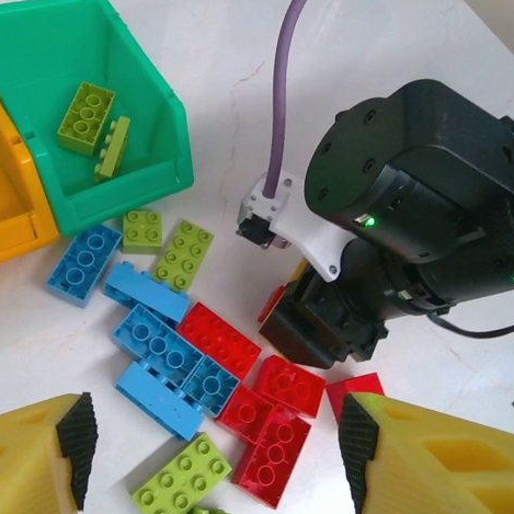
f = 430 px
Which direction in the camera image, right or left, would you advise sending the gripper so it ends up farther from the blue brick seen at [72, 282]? right
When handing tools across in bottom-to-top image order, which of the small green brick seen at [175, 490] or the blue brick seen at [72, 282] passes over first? the small green brick
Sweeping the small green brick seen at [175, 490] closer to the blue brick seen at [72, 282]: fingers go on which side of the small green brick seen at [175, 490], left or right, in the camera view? right
